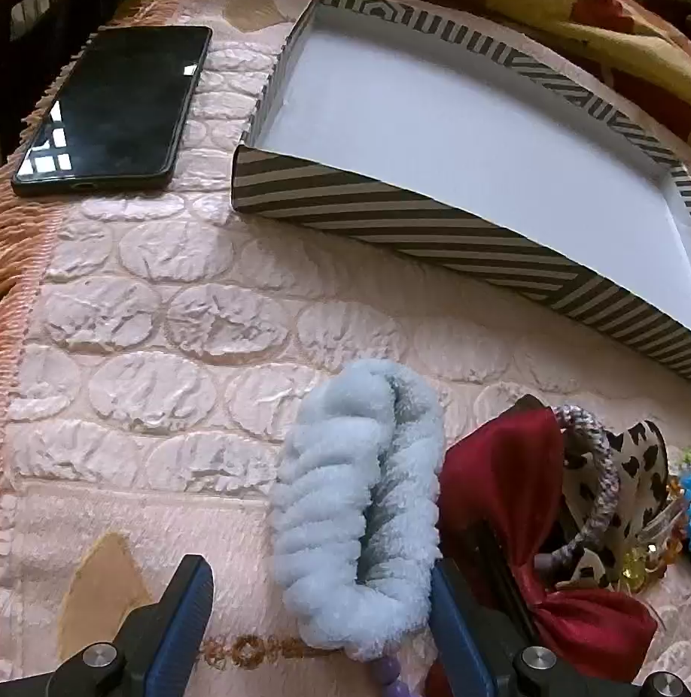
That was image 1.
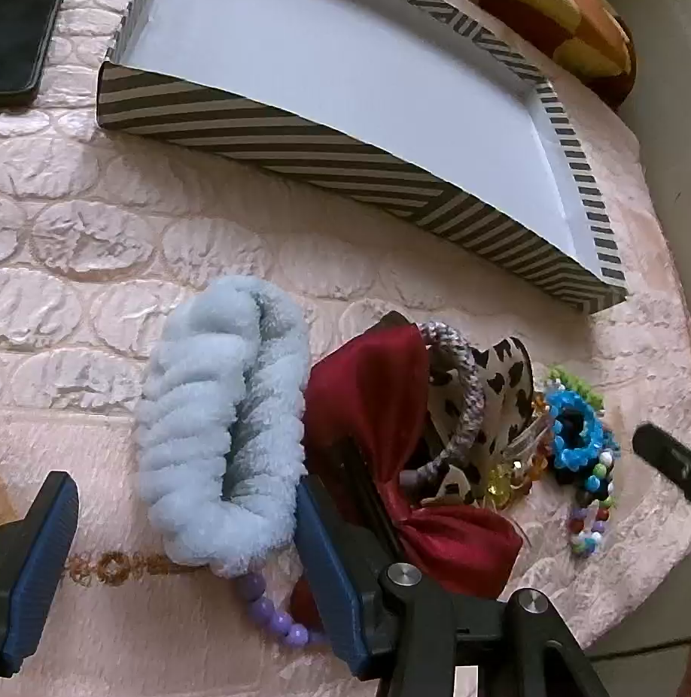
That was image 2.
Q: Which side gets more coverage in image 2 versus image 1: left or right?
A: right
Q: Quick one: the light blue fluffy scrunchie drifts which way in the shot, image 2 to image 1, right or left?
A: right
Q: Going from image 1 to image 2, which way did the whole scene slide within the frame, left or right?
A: left
